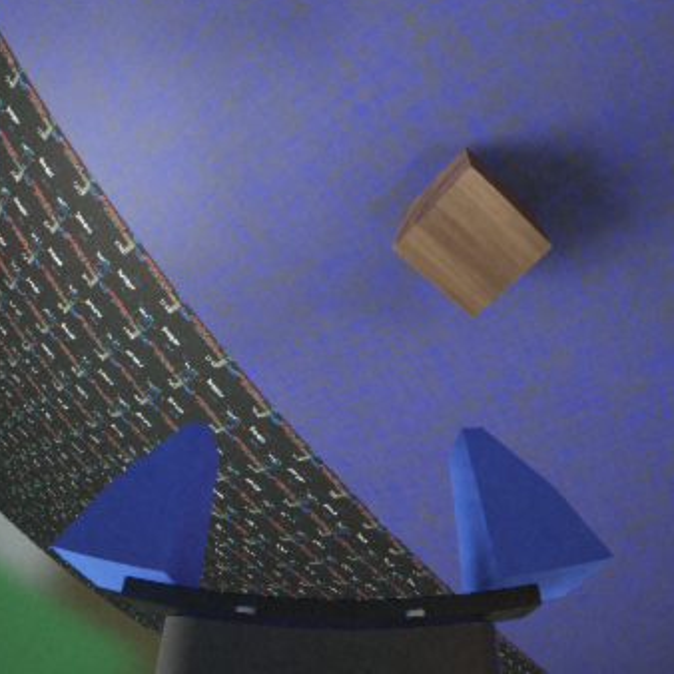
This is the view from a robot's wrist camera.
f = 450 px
**Looking down the gripper's axis, how far ahead of the tips is the block at (469, 234)?
A: 0.034 m
B: 0.061 m**
B

**Which way should I jog the tool to line it up with the block at (469, 234), left or right?
A: left
B: right**
B

**Advance the TCP 0.032 m along its approach direction: would it remain short of the point at (435, 567)?
A: No
B: Yes**
B

